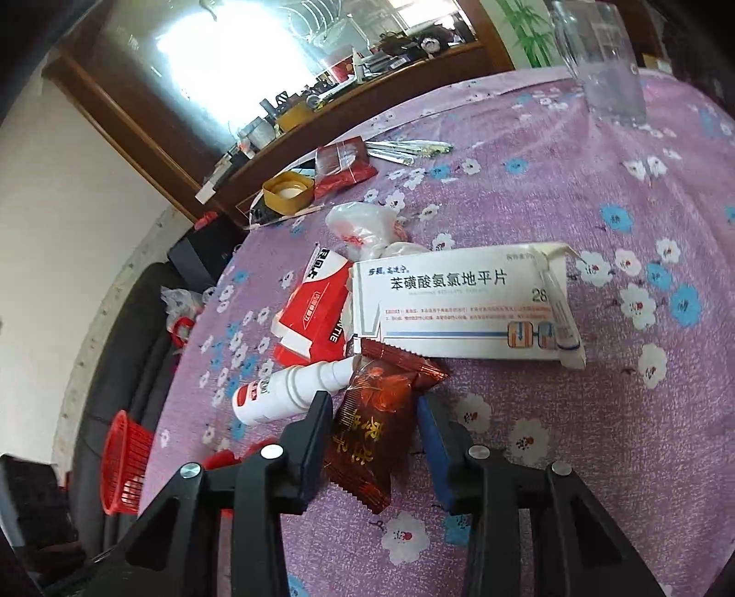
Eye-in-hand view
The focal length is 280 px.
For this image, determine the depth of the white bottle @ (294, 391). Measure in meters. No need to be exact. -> around 0.16 m
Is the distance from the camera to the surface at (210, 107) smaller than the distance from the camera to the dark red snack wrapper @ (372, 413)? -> no
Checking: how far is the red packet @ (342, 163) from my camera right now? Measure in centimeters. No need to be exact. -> around 34 cm
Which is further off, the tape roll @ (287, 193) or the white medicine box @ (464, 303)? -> the tape roll
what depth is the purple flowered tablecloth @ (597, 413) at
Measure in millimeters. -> around 86 mm
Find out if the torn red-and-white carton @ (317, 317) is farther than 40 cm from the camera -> no
